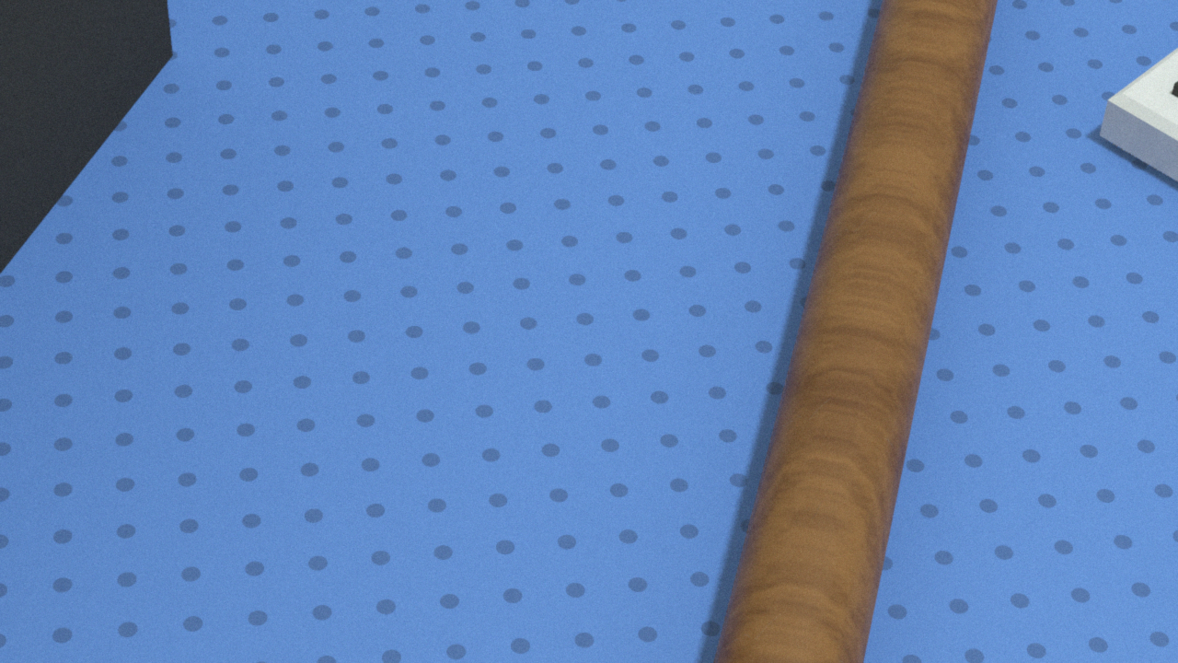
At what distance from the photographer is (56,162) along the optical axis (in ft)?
1.72

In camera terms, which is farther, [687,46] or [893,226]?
[687,46]

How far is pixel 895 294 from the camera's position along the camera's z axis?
48.4 cm

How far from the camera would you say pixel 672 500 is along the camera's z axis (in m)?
0.48

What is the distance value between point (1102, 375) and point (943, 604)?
70 mm

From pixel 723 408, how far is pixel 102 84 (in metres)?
0.15

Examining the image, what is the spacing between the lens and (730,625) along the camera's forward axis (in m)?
0.43

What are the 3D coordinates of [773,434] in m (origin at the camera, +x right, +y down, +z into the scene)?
(0.034, 0.019, 0.469)

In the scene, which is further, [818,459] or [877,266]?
[877,266]

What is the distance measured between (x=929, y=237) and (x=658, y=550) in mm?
86

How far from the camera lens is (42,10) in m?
0.50

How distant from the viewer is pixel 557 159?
1.786 ft

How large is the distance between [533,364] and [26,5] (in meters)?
0.12

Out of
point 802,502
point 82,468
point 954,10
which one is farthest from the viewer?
point 954,10

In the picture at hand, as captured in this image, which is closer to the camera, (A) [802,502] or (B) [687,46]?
(A) [802,502]

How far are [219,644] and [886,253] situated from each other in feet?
0.48

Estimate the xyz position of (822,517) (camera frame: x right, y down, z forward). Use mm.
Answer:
(41, 32, 442)

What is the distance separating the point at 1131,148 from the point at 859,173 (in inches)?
2.93

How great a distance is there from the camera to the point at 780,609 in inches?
16.82

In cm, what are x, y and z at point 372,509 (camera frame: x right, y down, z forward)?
(-4.0, 3.3, 47.3)

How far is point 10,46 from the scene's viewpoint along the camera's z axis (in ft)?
1.61

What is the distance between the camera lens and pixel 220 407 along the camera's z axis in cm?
49.0

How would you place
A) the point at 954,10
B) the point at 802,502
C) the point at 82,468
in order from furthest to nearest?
the point at 954,10
the point at 82,468
the point at 802,502
